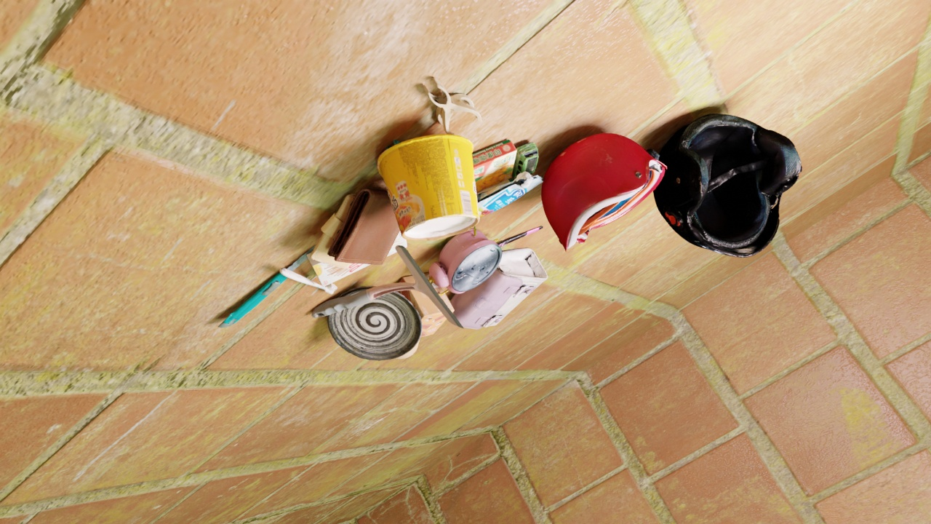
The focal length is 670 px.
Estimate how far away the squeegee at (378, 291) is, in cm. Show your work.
Edge pixels: (312, 315), (462, 326)
Real size ≈ 26.7 cm
Apparent size = √((462 − 312)² + (326 − 315)²) = 150 px
Depth = focal length × real size ÷ apparent size = 670 × 26.7 ÷ 150 = 119.3 cm
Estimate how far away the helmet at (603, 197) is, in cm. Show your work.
Edge pixels: (548, 221), (653, 152)
Real size ≈ 21.5 cm
Apparent size = √((653 − 548)² + (221 − 152)²) = 126 px
Depth = focal length × real size ÷ apparent size = 670 × 21.5 ÷ 126 = 114.3 cm
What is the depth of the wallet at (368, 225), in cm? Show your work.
Edge pixels: (385, 190), (350, 263)
Real size ≈ 11.9 cm
Apparent size = √((385 − 350)² + (263 − 190)²) = 81 px
Depth = focal length × real size ÷ apparent size = 670 × 11.9 ÷ 81 = 98.4 cm
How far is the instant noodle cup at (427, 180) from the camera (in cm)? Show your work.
Edge pixels: (427, 135), (427, 240)
Real size ≈ 14.2 cm
Apparent size = 240 − 135 = 105 px
Depth = focal length × real size ÷ apparent size = 670 × 14.2 ÷ 105 = 90.6 cm
